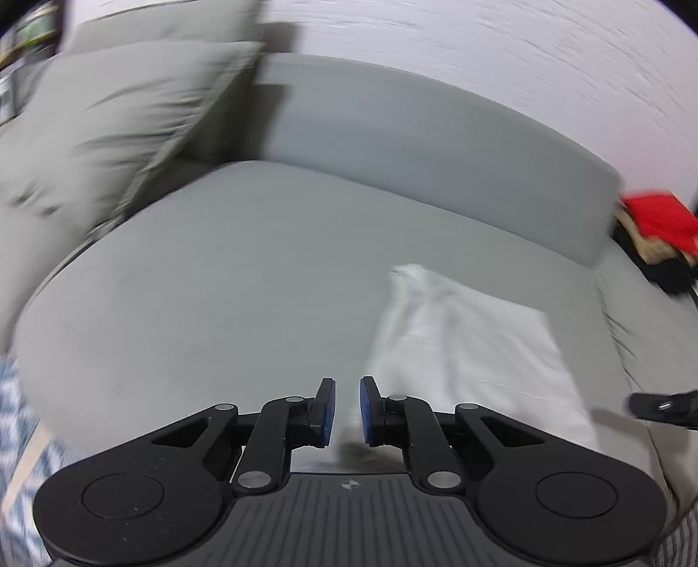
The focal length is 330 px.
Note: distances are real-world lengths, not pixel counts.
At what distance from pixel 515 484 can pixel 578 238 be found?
0.720 meters

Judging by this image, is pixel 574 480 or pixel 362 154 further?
pixel 362 154

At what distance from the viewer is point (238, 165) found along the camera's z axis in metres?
0.583

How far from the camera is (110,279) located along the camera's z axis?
0.983 feet

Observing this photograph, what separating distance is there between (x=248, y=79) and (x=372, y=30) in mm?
311

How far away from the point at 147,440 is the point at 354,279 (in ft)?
1.038

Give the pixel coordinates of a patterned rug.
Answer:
[18, 436]

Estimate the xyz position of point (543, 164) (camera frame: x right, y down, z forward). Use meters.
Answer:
(0.398, -0.300, 0.537)

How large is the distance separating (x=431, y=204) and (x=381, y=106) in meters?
0.231

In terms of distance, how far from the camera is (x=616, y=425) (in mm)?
261

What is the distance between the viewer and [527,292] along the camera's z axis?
42.7 cm

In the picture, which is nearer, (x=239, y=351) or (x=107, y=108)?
(x=239, y=351)

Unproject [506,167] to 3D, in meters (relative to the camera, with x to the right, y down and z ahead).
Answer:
(0.313, -0.287, 0.558)

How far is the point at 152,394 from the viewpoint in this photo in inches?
8.64

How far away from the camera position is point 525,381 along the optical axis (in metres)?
0.294

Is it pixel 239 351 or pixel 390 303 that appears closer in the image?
pixel 239 351

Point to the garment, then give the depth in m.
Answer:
(467, 345), 0.318 m

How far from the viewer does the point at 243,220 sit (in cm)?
42.8

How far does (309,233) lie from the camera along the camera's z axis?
0.429m
